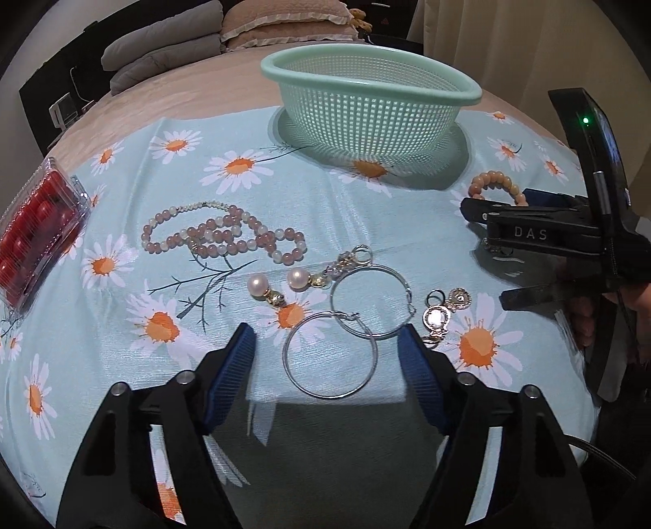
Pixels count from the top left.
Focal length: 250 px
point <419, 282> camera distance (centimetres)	13.1
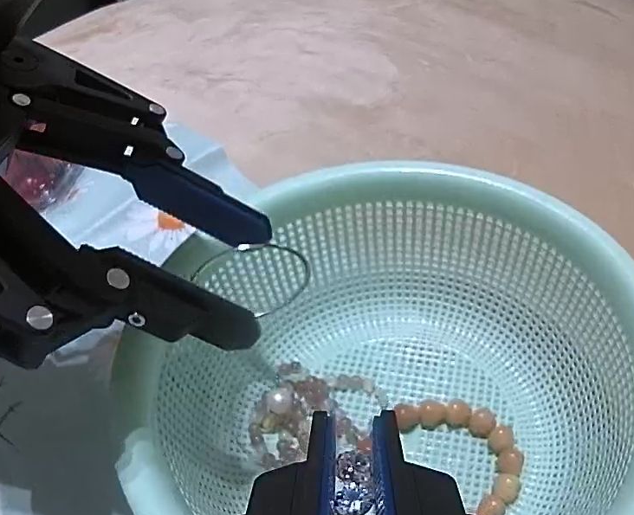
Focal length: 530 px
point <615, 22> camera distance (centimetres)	65.9
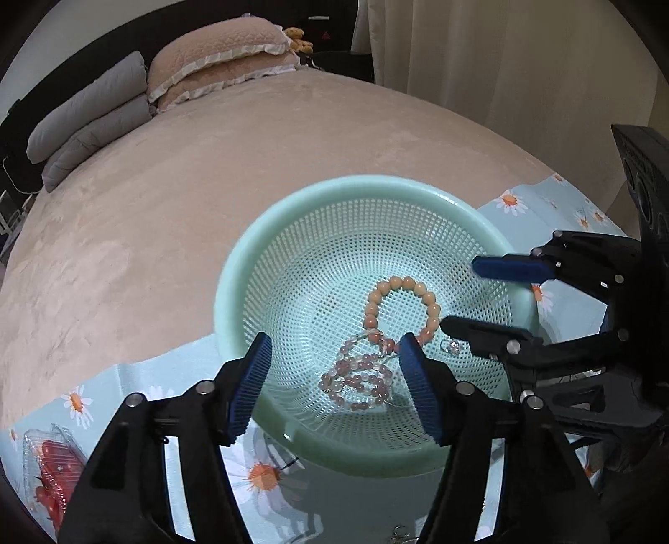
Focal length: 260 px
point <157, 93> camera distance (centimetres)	67.1
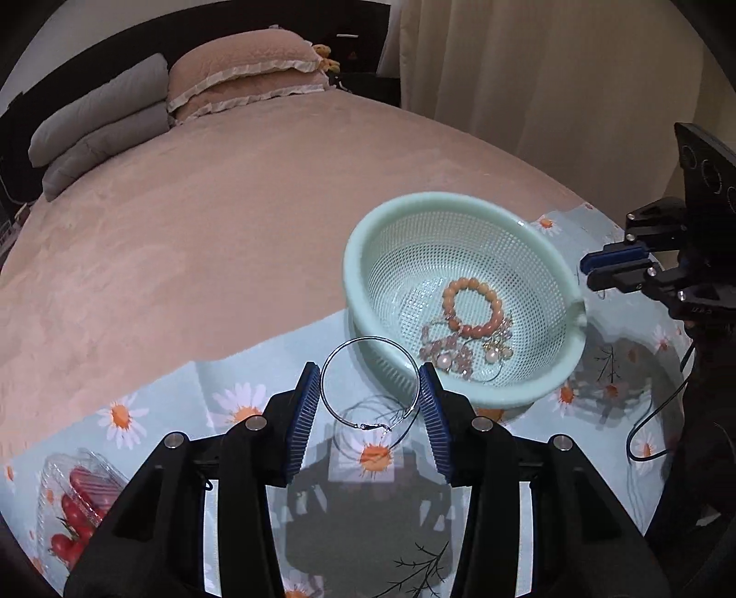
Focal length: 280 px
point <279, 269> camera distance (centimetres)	28.8
